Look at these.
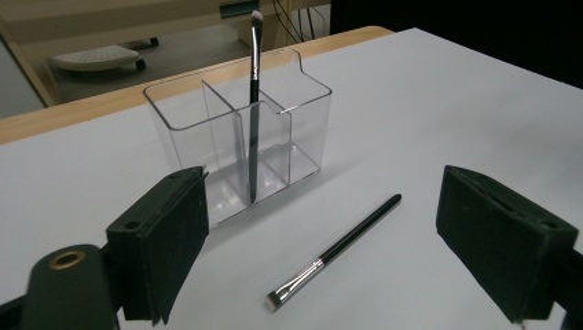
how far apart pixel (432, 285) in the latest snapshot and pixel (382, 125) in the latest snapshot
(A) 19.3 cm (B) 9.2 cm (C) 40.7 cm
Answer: (A)
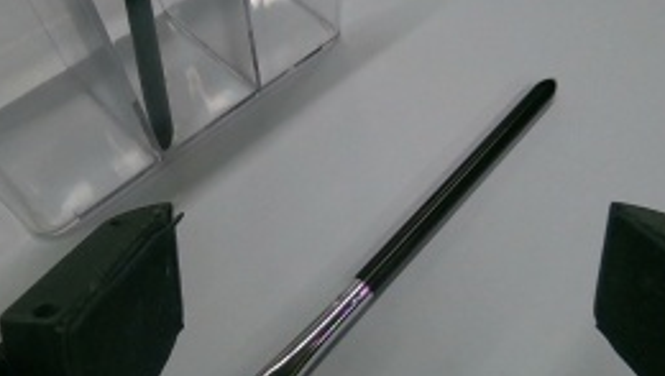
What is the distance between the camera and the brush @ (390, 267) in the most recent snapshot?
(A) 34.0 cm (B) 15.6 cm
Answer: (B)
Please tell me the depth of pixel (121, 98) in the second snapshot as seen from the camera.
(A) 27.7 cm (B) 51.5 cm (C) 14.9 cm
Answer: (C)
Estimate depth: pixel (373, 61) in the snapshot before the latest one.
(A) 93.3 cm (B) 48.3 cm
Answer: (B)
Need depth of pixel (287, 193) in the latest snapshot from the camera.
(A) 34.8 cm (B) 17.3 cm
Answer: (B)
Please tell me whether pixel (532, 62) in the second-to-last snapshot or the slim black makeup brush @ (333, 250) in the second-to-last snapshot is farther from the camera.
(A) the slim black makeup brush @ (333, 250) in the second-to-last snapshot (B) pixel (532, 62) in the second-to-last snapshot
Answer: (B)
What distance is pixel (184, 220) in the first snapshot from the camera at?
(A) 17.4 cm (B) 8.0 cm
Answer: (B)
